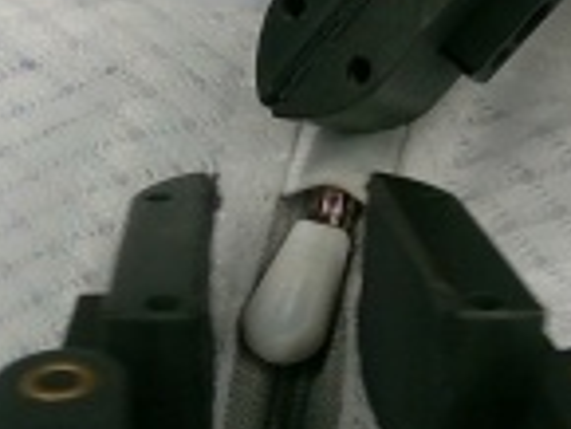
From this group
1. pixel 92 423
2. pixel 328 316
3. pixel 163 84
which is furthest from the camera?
pixel 163 84

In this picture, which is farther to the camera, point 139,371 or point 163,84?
point 163,84

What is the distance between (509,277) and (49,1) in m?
0.09

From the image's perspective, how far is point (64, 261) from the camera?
11.3 cm

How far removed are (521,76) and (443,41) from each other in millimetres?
30

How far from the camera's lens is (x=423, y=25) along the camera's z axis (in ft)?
0.32

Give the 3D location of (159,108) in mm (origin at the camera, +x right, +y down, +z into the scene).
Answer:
(-19, -15, 126)

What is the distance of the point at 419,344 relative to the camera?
70 millimetres

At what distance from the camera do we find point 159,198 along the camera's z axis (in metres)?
0.09

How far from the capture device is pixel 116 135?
12.3 centimetres

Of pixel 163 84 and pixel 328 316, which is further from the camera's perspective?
pixel 163 84

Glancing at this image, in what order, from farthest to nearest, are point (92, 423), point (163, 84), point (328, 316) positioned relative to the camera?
point (163, 84)
point (328, 316)
point (92, 423)

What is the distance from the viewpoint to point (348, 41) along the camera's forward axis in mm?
100

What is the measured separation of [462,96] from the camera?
12.3 centimetres

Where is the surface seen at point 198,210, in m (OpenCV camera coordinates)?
(-0.009, 0.000, 0.083)

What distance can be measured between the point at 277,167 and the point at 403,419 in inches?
1.77

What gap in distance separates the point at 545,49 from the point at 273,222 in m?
0.05

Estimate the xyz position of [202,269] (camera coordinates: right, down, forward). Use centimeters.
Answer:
(-0.7, 0.5, 7.2)

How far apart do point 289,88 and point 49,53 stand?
1.73 inches

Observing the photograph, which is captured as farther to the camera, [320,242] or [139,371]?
[320,242]

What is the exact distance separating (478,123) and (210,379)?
67mm

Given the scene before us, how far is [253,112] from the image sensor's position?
125 millimetres

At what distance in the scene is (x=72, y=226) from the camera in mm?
115
